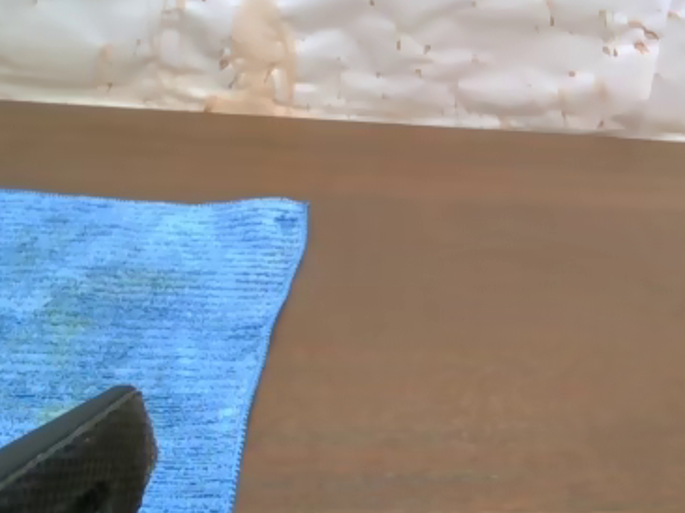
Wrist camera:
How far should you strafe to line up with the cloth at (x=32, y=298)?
9.5 in to the left.

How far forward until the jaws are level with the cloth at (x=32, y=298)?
7.9 in.

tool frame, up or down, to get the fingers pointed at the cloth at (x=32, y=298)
Down.

